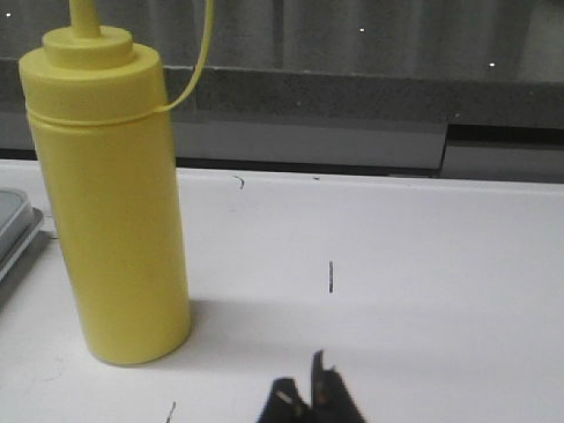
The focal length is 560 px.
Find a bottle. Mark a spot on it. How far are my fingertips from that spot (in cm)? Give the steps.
Where the fingertips would meet: pixel (309, 418), depth ≈ 11.7 cm
Bottle: pixel (91, 83), depth ≈ 23.9 cm
Ahead = object depth - fingertip depth = 23.9 - 11.7 = 12.2 cm
Right of the fingertips ≈ -9.1 cm
Down from the fingertips ≈ -10.8 cm
Total distance = √(ahead² + right² + down²) = √(12.2² + (-9.1)² + (-10.8)²) = 18.7 cm
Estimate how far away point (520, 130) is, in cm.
50.1
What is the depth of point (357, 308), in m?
0.366
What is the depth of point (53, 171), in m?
0.254
